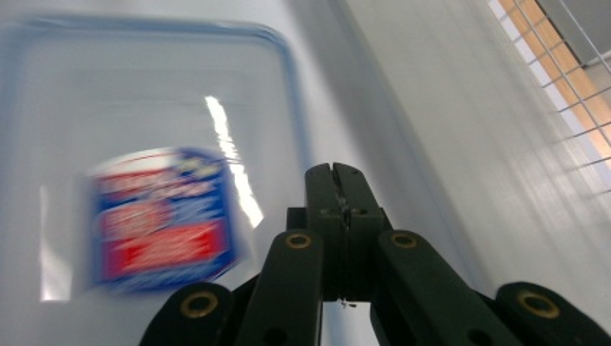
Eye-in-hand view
- what depth is the spot at pixel [26, 131] at
Round it.
- 17 centimeters
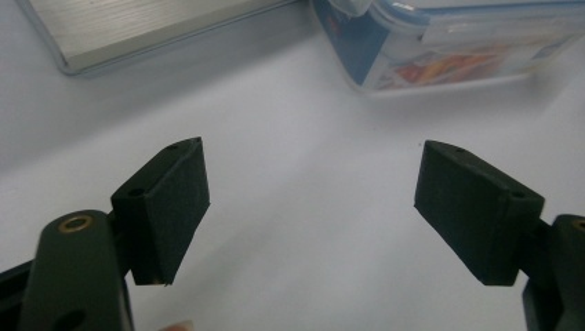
- what depth is the spot at pixel [97, 247] at
Round it.
- 6 centimeters
